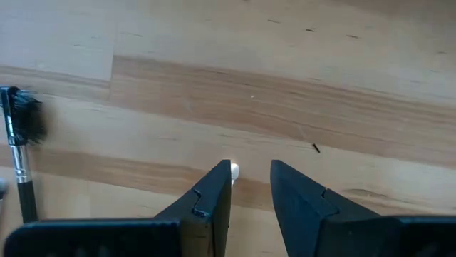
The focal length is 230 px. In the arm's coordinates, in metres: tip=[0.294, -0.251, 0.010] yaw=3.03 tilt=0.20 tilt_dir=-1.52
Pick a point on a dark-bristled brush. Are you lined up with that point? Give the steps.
Dark-bristled brush: at (24, 123)
Where the gripper would land: (251, 157)
Offset right in the picture ≈ -0.116 m
Offset up in the picture ≈ 0.019 m
Picture right, in the arm's axes = (cos(yaw), sin(yaw)) = (cos(3.03), sin(3.03)) = (-0.994, 0.111)
Picture up, in the arm's axes = (-sin(yaw), cos(yaw)) = (-0.111, -0.994)
Move = offset right × picture right + offset up × picture up = -0.116 × (-0.994, 0.111) + 0.019 × (-0.111, -0.994) = (0.113, -0.032) m
New position = tip + move = (0.294, -0.251) + (0.113, -0.032) = (0.407, -0.283) m
Length of the move = √(0.113² + (-0.032)²) = 0.117 m
Lined up (within 0.02 m)? 0.117 ≥ 0.02, so no
